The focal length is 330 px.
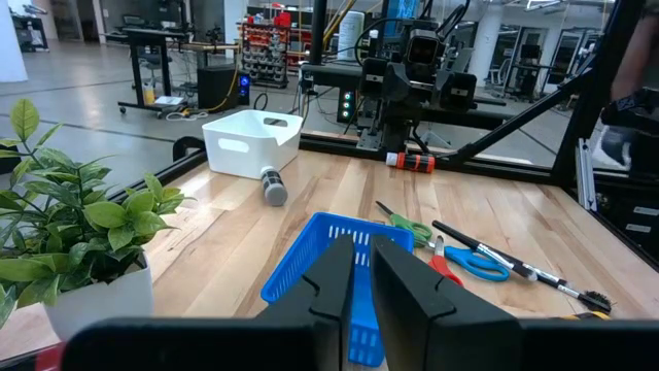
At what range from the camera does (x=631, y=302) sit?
37.6cm

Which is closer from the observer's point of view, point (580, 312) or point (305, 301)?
point (305, 301)

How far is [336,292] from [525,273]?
1.323ft

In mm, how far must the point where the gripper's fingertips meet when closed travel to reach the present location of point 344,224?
271

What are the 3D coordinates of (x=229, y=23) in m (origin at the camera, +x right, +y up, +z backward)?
(-1.483, 2.371, -4.747)

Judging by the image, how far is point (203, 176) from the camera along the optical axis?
1.950 ft

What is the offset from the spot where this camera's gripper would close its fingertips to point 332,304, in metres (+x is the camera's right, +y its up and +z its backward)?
(-0.010, -0.003, 0.047)

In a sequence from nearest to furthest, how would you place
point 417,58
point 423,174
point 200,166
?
1. point 417,58
2. point 200,166
3. point 423,174

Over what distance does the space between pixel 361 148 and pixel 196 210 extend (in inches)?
15.86

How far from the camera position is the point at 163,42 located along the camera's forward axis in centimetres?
394.6

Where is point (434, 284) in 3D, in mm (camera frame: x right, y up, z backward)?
(21, -20, -70)

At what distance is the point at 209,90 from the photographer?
4470 mm

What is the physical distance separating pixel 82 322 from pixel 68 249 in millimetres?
57

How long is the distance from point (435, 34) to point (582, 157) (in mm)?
388

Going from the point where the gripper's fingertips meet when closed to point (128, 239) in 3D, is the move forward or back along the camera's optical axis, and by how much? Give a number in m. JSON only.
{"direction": "forward", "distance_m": 0.144}

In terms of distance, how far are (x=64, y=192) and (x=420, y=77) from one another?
1.656 feet

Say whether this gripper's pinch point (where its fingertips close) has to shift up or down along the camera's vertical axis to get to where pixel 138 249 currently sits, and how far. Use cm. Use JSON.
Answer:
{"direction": "down", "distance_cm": 3.1}

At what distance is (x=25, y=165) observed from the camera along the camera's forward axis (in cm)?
24.0

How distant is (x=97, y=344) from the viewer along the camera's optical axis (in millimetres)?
35

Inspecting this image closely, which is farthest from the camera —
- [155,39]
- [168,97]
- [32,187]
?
[168,97]

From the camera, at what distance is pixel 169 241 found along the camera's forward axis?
0.409 metres

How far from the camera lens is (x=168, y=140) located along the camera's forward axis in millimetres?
3351

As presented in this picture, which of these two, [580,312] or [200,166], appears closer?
[580,312]

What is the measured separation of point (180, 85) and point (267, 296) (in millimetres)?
5352

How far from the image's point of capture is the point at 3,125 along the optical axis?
3176mm

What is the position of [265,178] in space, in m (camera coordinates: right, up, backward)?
(-0.110, 0.016, -0.543)

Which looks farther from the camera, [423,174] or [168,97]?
[168,97]
